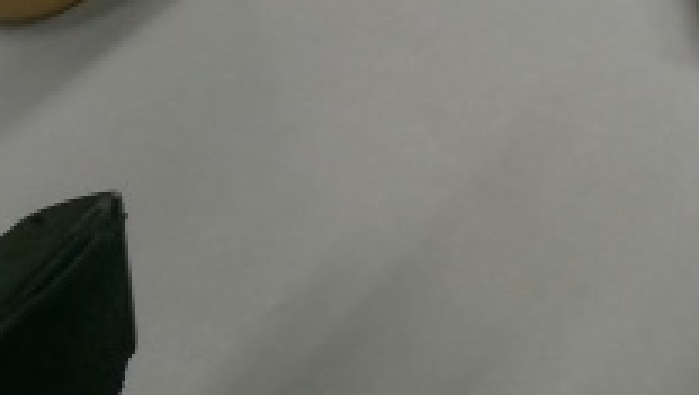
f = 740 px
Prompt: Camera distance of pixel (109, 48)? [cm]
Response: Somewhere near 17.2 cm.

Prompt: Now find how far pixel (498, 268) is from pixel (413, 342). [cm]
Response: That's roughly 2.4 cm.

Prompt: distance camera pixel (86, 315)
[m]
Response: About 0.082 m.

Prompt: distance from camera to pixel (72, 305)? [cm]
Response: Looks like 8.0 cm.

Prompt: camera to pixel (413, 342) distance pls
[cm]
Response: 14.3 cm from the camera.

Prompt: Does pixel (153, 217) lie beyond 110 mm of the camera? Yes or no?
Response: yes

